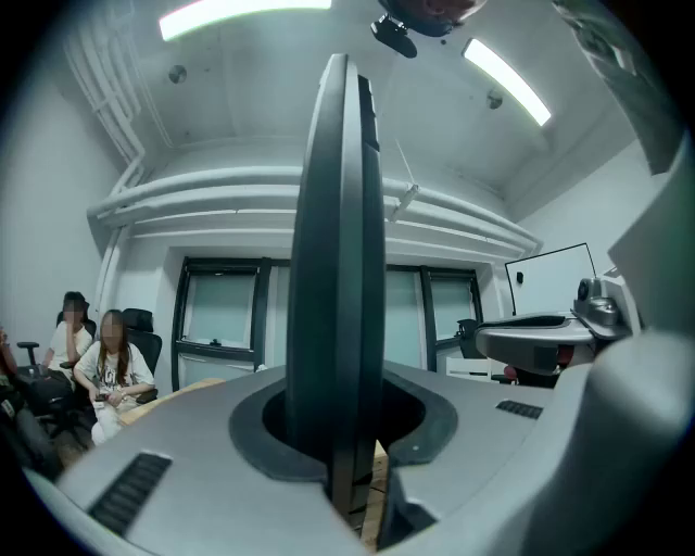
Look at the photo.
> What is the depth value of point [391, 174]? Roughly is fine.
1.6 metres
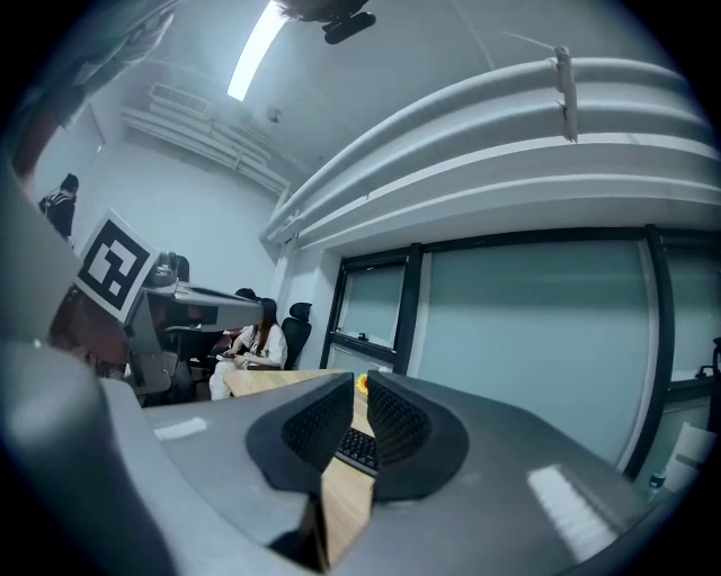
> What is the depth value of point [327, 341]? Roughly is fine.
1.8 metres
